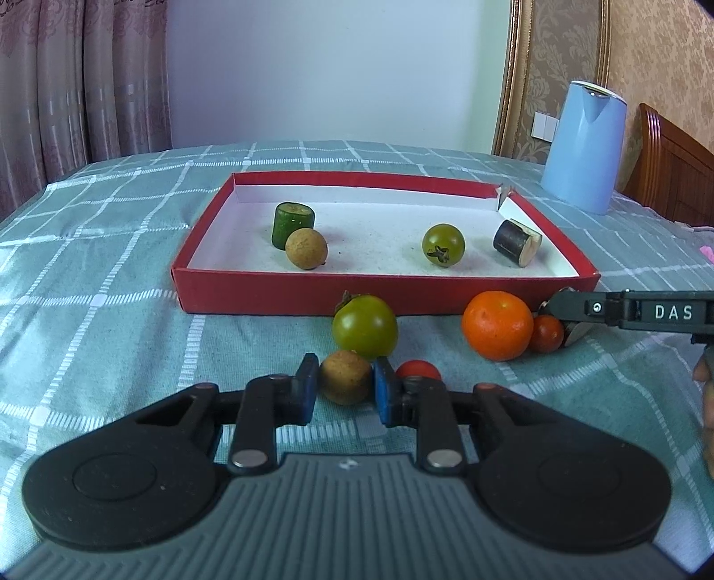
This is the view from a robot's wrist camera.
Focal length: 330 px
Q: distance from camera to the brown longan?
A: 13.5cm
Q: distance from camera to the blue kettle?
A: 43.1cm
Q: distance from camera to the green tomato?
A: 24.2cm
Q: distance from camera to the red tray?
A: 18.8cm
